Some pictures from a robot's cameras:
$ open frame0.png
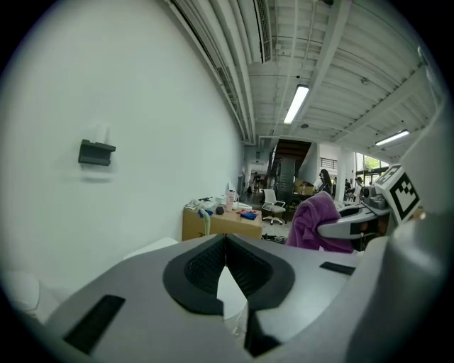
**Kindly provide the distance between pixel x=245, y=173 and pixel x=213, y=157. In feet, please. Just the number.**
8.5

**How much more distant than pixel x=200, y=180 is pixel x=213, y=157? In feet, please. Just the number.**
0.9

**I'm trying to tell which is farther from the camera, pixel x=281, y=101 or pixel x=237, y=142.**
pixel x=237, y=142

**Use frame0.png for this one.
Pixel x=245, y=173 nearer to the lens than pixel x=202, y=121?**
no

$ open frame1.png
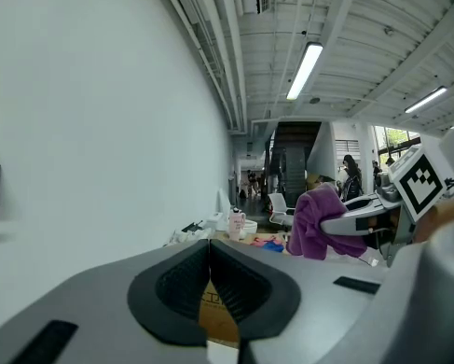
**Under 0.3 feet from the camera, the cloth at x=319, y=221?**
no

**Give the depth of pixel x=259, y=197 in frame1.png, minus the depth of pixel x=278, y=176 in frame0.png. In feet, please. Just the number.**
2.1

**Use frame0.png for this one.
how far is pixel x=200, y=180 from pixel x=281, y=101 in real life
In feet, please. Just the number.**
7.5

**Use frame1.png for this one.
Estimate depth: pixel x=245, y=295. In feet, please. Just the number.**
0.2

